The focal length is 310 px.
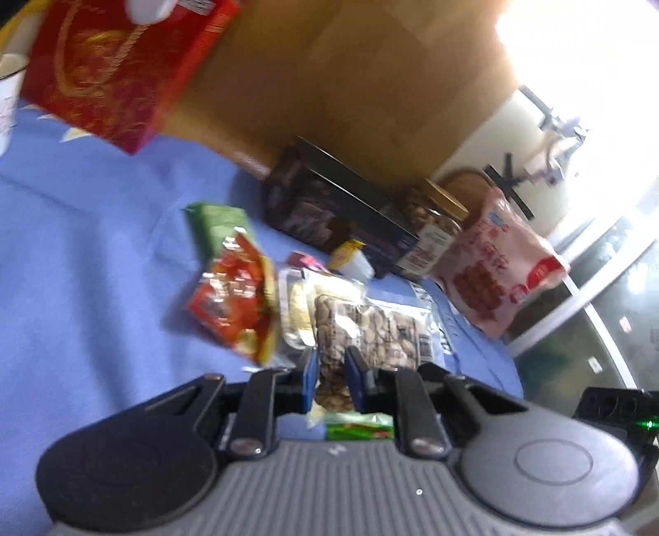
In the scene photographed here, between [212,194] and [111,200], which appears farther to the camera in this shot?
[212,194]

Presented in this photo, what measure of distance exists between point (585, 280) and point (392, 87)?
2.136 ft

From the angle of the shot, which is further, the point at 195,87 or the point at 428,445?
the point at 195,87

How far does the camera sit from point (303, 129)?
401 millimetres

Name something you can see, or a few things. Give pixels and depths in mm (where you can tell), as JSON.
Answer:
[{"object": "dark tin box", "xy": [329, 205], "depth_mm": 341}, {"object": "orange-red snack packet", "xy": [234, 305], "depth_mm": 211}, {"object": "pink-white bag", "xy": [494, 264], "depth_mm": 520}, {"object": "red gift bag", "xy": [111, 69]}, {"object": "green packet", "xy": [218, 222], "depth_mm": 250}, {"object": "wooden headboard", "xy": [350, 83], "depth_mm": 356}]

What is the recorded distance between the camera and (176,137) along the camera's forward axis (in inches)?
12.91

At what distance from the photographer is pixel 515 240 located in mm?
502

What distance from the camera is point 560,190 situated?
1.844ft

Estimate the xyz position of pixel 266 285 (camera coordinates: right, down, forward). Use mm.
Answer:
(-55, 2, 241)

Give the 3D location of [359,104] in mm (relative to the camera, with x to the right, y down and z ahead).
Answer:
(33, -254, 382)

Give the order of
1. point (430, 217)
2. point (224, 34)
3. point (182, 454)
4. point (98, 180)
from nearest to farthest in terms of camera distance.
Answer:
point (182, 454), point (98, 180), point (224, 34), point (430, 217)

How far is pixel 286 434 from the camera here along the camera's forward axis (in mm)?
187

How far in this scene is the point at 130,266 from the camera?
0.585 ft

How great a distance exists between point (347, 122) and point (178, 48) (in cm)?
26.9

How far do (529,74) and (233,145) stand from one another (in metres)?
0.50

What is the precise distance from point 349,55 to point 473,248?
40.0 centimetres

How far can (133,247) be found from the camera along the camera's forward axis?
0.620 ft

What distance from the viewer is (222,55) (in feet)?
0.95
